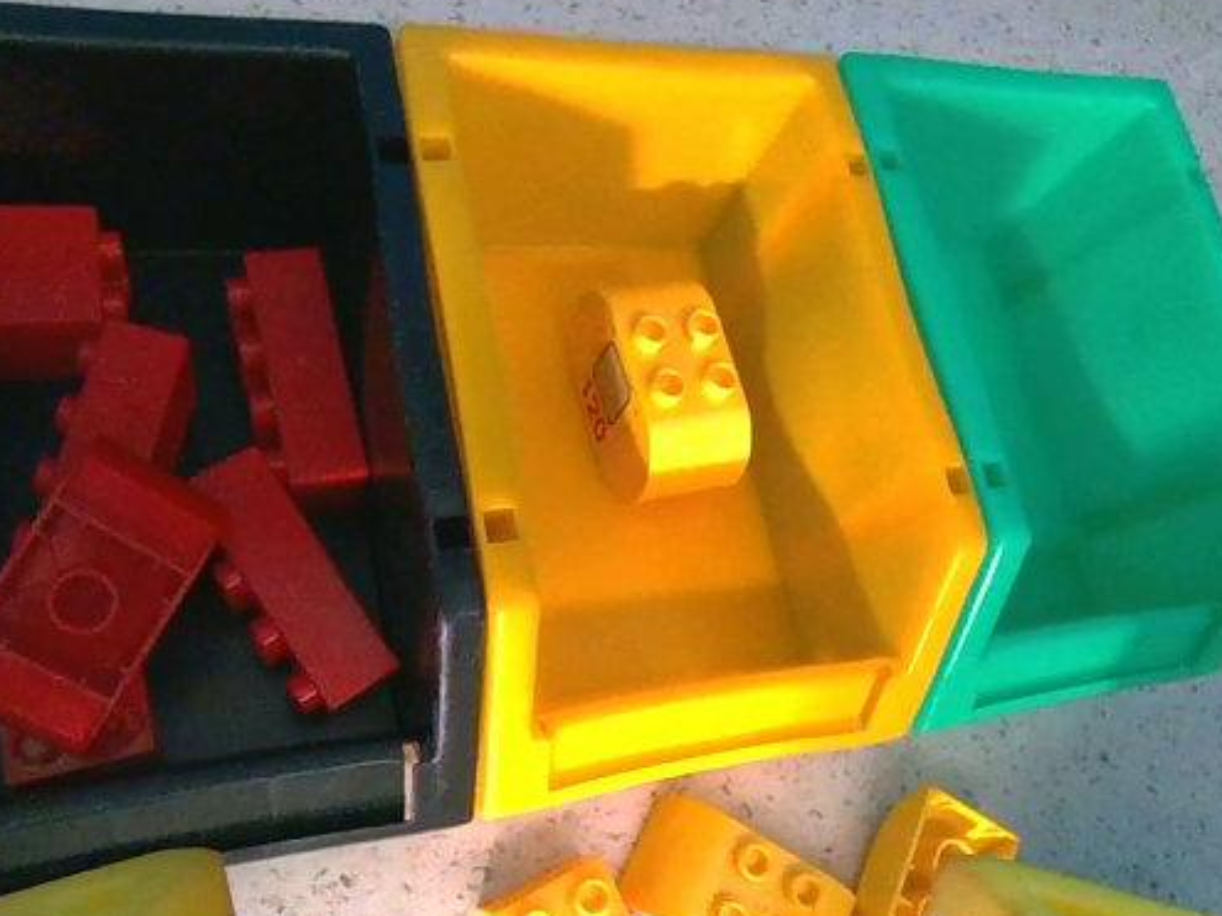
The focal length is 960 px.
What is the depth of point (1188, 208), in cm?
28.5
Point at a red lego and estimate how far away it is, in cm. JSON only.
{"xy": [280, 574], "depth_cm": 22.3}
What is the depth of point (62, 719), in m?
0.19
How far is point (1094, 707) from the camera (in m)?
0.32
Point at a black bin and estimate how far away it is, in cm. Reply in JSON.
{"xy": [220, 141], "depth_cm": 23.2}
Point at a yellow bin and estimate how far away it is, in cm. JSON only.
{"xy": [768, 616], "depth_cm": 29.0}
